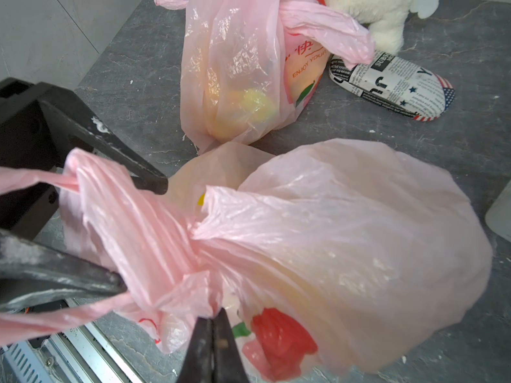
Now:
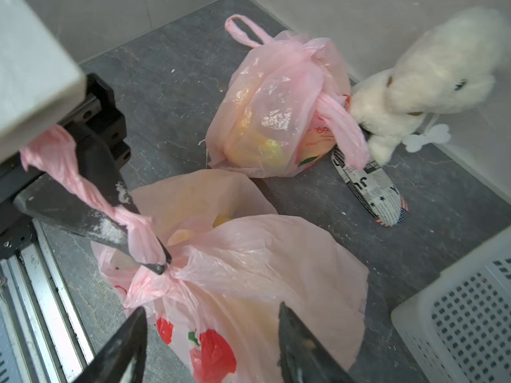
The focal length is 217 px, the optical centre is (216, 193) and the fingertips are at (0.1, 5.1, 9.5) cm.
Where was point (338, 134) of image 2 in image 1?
[323, 36]
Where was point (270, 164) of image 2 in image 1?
[261, 118]
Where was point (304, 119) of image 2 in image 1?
[274, 45]
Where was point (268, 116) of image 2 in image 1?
[233, 65]
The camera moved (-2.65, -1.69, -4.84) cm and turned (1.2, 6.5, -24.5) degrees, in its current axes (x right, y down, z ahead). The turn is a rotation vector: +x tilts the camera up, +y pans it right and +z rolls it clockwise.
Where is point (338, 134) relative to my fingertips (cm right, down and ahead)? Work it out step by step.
Same point in image 1: (323, 36)
Lens distortion: small, but non-square pixels can throw off triangulation
Depth: about 27.4 cm
Right of the camera: about 15.5 cm
Down from the camera: about -6.9 cm
Offset = (right, down, depth) - fingertips = (15.5, -6.9, 27.4) - (0.1, 5.1, 9.5) = (15.4, -12.0, 17.9) cm
Would closing now pinch that exact spot? no
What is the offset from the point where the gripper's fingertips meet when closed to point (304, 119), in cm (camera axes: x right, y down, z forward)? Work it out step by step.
Same point in image 1: (274, 45)
Lens distortion: small
Corrected for the turn = (274, 45) rotated by (-1.2, -6.5, 24.5) degrees = (300, 87)
Parallax in y = 87 - 119 = -32 px
Pixels from centre = 87 - 193 = -106 px
Depth = (focal length * move down - pixels from centre * move ahead) / parallax = (217 * (-1.69) - (-106) * (-4.84)) / (-32) = (-366.73 - 513.04) / (-32) = -879.77 / (-32) = 27.5 cm
Right of the camera: about 11.2 cm
Down from the camera: about -8.7 cm
Offset = (right, down, depth) - fingertips = (11.2, -8.7, 27.5) - (0.1, 5.1, 9.5) = (11.1, -13.8, 18.0) cm
Would closing now pinch that exact spot? no
